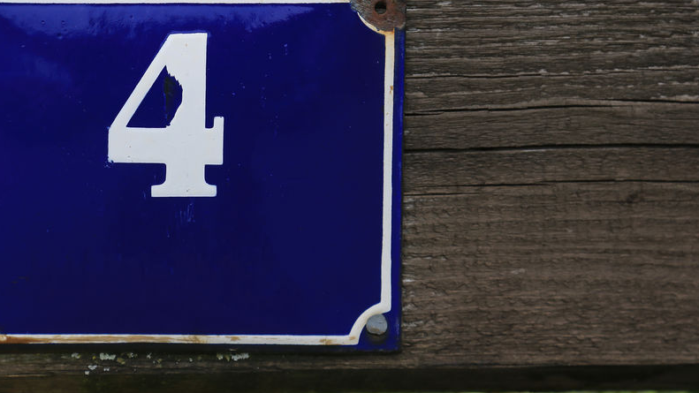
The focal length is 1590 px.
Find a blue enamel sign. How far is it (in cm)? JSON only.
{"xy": [170, 164], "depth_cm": 49.8}
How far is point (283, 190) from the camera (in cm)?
50.0
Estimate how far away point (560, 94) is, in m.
0.500
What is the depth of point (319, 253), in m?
0.504
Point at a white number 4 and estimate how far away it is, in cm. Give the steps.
Location: (180, 131)
Opposite edges: (168, 196), (179, 34)
Apparent span = sqrt((179 - 168)^2 + (196 - 34)^2) = 162 px
Actual span: about 5.0 cm
Depth = focal length * actual span / apparent span = 1590 * 5.0 / 162 = 49.1 cm
